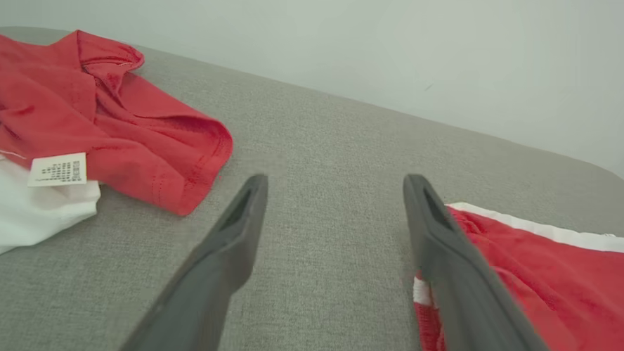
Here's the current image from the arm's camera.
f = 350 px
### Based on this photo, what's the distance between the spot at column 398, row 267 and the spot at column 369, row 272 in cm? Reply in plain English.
2.5 centimetres or so.

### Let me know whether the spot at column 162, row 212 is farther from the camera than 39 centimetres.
No.

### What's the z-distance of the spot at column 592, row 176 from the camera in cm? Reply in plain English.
The camera is 53.9 centimetres from the spot at column 592, row 176.

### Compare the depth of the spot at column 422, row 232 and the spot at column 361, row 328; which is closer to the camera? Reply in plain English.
Closer: the spot at column 422, row 232

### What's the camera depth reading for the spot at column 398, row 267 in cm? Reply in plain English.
I'd say 24.9 centimetres.

